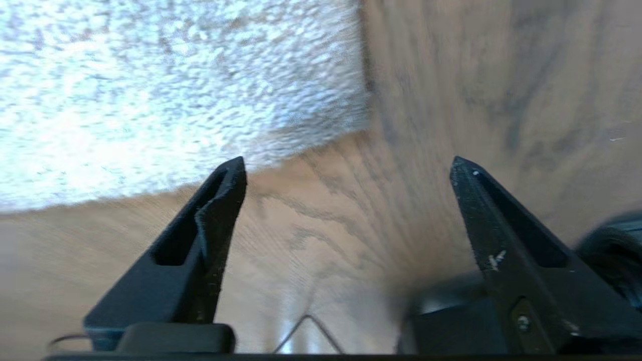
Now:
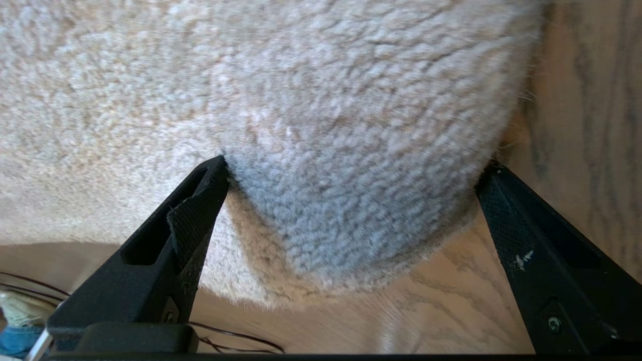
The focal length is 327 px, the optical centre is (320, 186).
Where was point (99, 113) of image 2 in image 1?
out of view
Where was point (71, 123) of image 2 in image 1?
out of view
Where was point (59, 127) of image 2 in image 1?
out of view
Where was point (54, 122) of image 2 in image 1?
out of view
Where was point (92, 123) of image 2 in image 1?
out of view
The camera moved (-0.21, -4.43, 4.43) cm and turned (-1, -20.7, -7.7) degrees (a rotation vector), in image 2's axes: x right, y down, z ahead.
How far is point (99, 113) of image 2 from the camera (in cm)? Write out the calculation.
Match in image 1: out of view, so can't triangulate
Estimated depth ≈ 14.6 cm
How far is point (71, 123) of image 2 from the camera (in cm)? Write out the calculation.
Match in image 1: out of view, so can't triangulate
Estimated depth ≈ 15.3 cm
